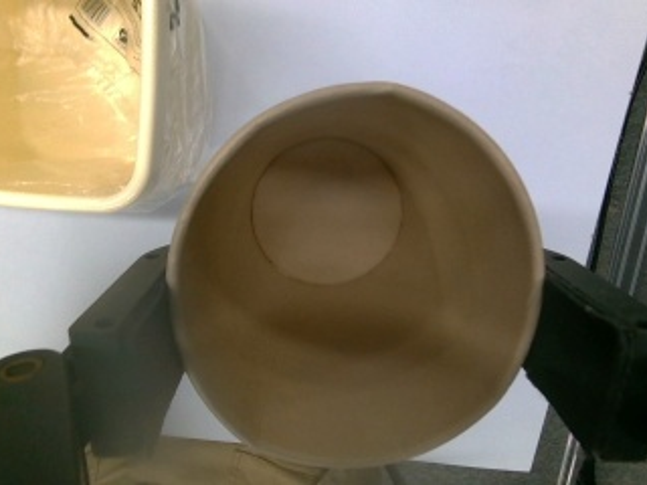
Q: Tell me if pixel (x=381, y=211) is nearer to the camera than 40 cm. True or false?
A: true
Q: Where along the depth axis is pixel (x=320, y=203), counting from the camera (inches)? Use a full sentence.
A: In this image, the depth of pixel (x=320, y=203) is roughly 6.1 in.
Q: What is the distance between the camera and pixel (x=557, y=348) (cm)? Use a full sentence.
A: The estimated depth of pixel (x=557, y=348) from the camera is 8.1 cm.
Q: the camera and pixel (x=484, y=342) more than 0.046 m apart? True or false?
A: true
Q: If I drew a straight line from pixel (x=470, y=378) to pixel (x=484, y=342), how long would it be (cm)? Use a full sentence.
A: A straight line from pixel (x=470, y=378) to pixel (x=484, y=342) would be 0.8 cm long.
